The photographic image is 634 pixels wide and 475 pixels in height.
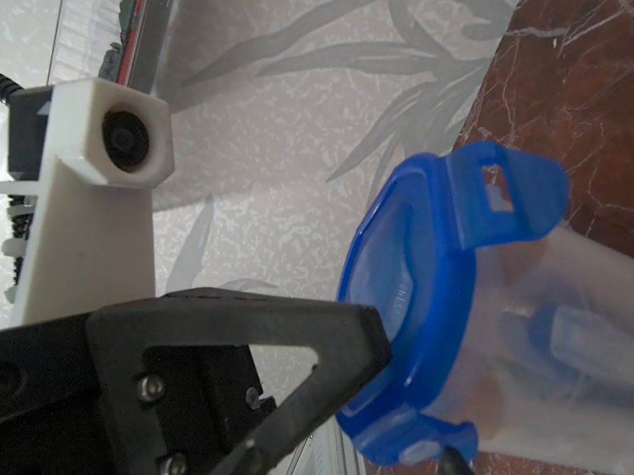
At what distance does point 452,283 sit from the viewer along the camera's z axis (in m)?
0.090

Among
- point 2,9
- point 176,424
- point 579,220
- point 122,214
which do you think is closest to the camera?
point 176,424

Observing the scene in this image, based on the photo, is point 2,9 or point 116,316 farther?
point 2,9

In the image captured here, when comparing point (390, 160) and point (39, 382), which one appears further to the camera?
point (390, 160)

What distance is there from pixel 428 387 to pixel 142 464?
0.079 meters

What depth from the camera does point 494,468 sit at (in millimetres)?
251

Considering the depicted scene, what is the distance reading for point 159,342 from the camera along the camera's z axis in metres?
0.115

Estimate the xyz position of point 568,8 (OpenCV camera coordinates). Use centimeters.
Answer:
(20.4, -17.3, 30.7)

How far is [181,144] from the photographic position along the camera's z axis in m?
0.498

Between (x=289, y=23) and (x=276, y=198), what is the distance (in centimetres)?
19.4

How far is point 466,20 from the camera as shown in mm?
453

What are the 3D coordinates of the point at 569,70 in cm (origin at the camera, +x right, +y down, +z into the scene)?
(19.1, -11.7, 28.6)

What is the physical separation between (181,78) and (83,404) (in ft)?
1.382

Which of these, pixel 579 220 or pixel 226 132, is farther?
pixel 226 132

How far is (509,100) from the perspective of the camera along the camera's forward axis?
354 mm

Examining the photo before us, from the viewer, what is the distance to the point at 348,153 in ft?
1.662

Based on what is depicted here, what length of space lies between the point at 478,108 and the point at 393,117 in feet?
0.374

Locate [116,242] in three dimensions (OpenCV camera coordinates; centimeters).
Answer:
(-7.2, 0.2, 15.2)

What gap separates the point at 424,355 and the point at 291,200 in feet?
1.458

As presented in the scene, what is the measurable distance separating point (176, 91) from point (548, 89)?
388mm

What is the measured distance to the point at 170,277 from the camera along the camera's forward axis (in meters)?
0.563

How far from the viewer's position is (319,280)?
1.879ft

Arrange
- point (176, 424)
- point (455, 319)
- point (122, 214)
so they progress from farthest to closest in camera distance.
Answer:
point (122, 214)
point (176, 424)
point (455, 319)
